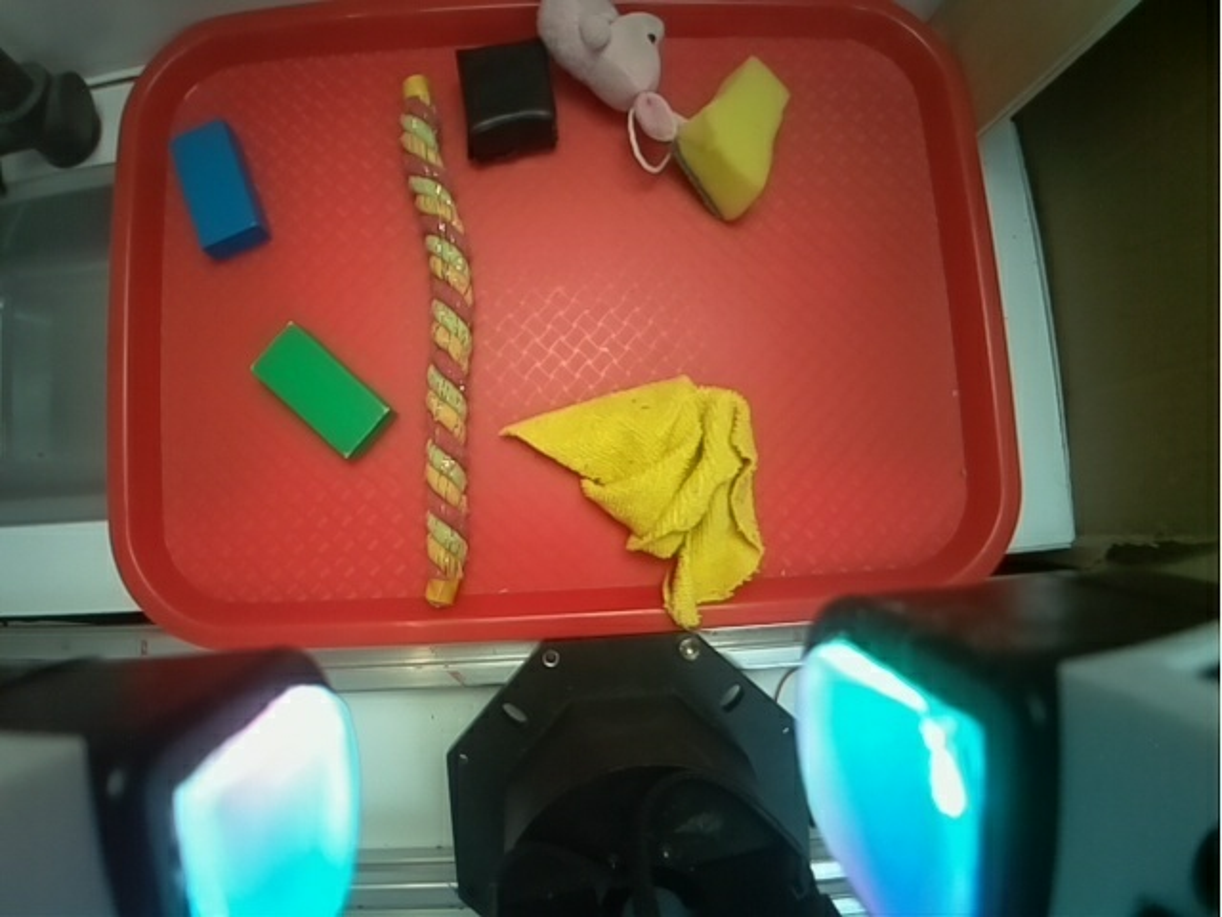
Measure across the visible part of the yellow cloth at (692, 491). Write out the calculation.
True size ~ 10.6 cm
Endpoints: (605, 396), (758, 564)
Apparent size = sqrt((758 - 605)**2 + (564 - 396)**2) = 227 px
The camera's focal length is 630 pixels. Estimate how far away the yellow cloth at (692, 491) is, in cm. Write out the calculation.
Distance from the camera = focal length * true size / apparent size = 630 * 10.6 / 227 = 29.4 cm
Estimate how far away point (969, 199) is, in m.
0.302
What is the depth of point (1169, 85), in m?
0.219
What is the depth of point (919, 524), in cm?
30.5
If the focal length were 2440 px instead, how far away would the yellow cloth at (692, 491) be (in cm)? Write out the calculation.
Distance from the camera = focal length * true size / apparent size = 2440 * 10.6 / 227 = 113.9 cm
